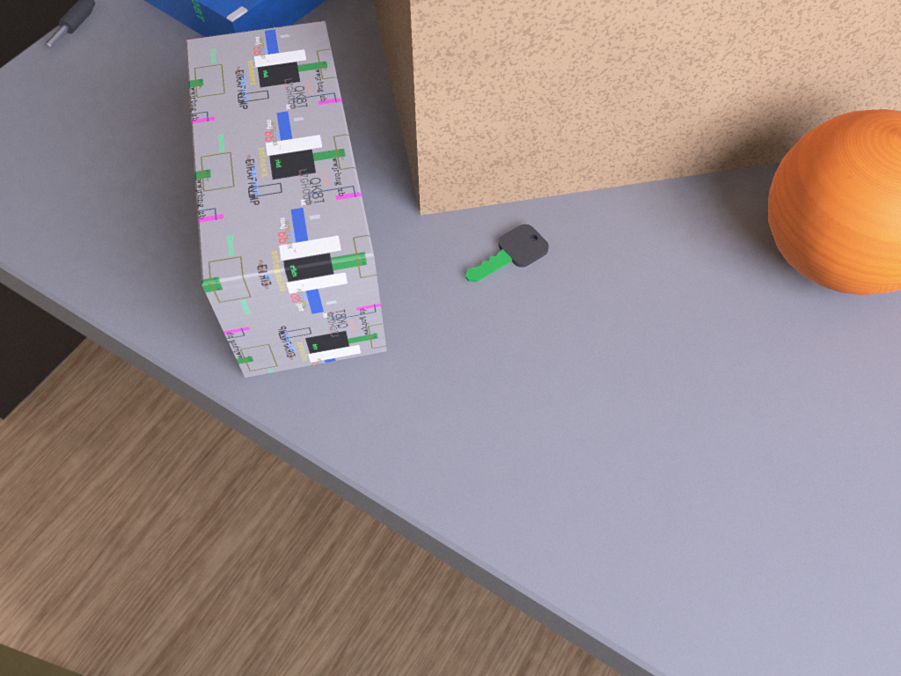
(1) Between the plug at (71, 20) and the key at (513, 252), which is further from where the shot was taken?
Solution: plug
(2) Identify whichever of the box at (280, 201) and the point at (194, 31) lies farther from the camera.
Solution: point at (194, 31)
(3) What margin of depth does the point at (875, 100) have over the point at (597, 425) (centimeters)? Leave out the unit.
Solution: 5.1
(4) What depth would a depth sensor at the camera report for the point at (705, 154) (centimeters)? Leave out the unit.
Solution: 39.5
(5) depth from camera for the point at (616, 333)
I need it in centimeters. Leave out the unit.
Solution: 35.7
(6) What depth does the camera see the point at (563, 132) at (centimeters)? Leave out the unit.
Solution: 36.2
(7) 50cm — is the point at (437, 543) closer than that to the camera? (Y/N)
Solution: Y
